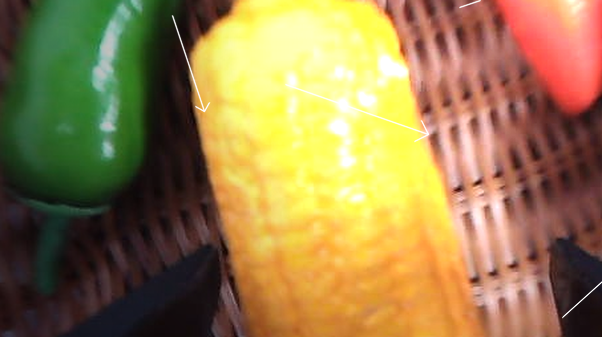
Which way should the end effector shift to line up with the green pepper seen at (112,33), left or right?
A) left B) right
A)
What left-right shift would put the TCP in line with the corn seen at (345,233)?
left 1 cm
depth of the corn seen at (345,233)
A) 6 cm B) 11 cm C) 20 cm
B)
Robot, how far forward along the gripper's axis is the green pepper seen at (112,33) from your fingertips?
2 cm
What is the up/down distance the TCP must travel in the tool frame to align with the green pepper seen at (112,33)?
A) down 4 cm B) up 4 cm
B)
